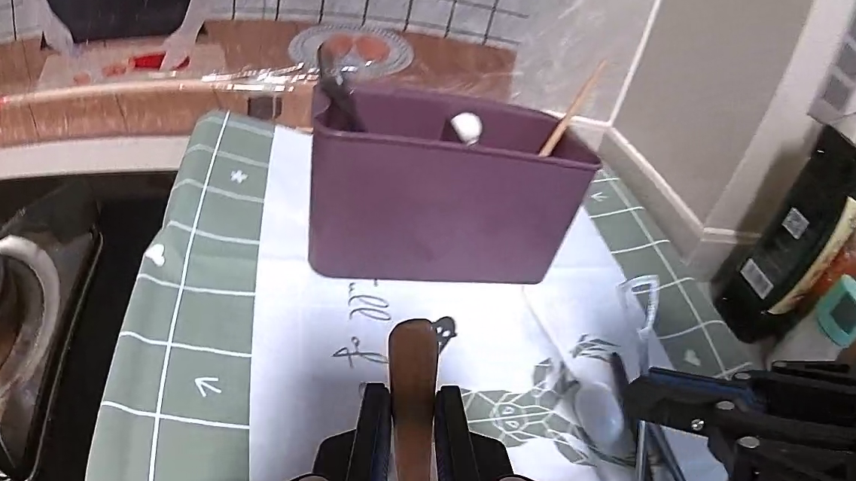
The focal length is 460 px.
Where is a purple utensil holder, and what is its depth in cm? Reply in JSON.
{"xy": [405, 199], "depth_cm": 27.8}
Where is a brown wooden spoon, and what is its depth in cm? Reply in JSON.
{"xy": [413, 400], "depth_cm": 11.8}
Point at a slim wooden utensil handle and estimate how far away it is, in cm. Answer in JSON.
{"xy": [577, 105], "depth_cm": 32.2}
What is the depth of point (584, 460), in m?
0.247
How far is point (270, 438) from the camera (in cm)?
22.2
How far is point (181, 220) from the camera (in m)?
0.300
